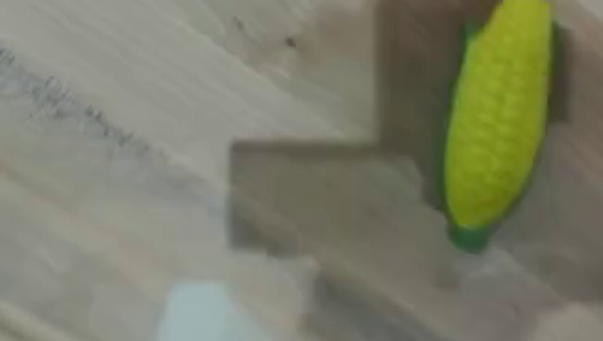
**The vegetable at (498, 104) closer than 400mm to the lens?**
Yes.

**Depth estimate for the spot at (415, 227), please.**
The camera is 273mm from the spot at (415, 227).

**Estimate, in the real 3D scene, the distance from the vegetable at (498, 104) to the spot at (302, 290).**
I'd say 111mm.

**distance from the spot at (217, 156) to the spot at (443, 265)?**
About 103mm, straight-line.

**Estimate how far the spot at (491, 293) lies from the spot at (102, 175) in the physical scene.**
167mm or so.

**Tell me the distance between the camera and the spot at (443, 265).**
The camera is 277mm from the spot at (443, 265).

